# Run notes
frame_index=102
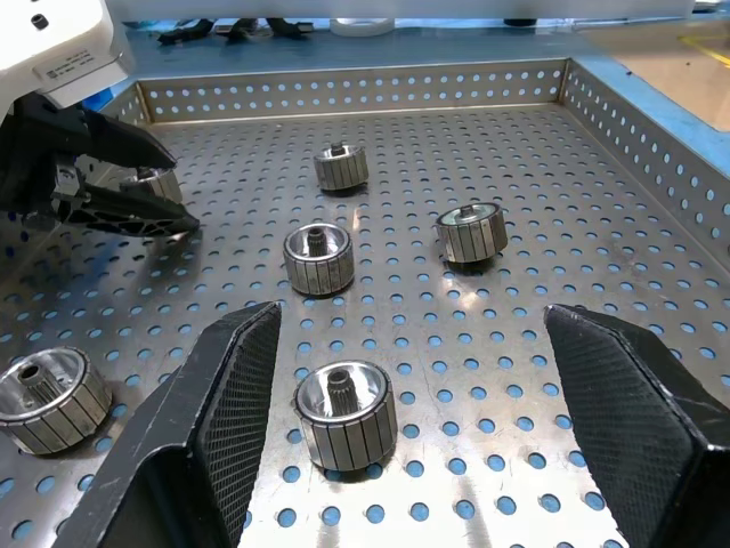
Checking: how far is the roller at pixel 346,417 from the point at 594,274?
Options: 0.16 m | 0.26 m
0.16 m
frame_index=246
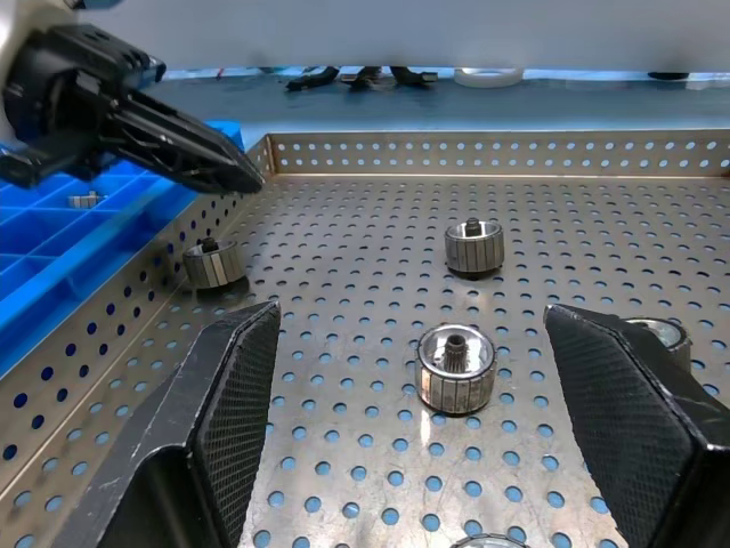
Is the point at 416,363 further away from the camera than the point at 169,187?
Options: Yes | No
No
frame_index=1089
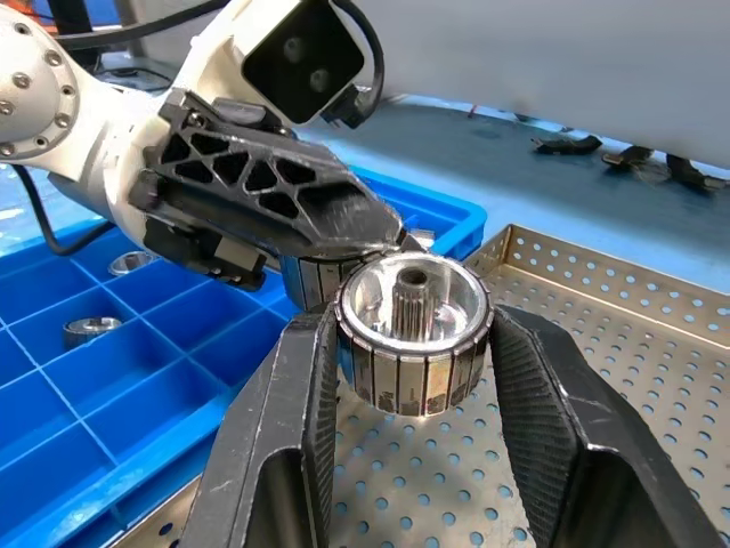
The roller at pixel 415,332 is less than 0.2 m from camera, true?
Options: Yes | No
Yes
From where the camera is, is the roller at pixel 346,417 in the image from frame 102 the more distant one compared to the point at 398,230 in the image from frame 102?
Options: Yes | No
No
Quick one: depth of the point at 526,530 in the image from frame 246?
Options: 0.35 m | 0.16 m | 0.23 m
0.16 m
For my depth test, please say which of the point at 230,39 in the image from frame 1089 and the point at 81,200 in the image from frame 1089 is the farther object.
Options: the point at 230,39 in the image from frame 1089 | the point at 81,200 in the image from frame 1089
the point at 81,200 in the image from frame 1089
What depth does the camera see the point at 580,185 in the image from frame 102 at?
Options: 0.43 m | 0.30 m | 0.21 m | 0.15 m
0.30 m
